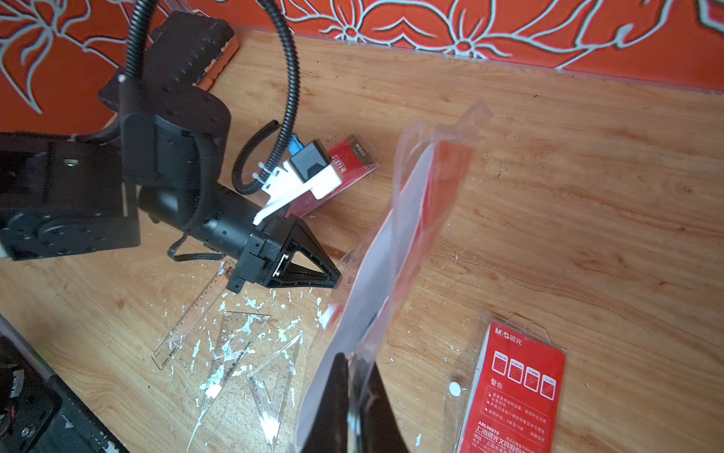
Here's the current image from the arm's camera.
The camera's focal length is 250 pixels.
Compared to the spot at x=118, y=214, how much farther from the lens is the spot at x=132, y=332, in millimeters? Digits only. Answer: 192
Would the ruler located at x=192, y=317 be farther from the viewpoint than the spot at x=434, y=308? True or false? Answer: True
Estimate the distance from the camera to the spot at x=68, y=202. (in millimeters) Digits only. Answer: 170
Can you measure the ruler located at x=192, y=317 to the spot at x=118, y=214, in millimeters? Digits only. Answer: 236
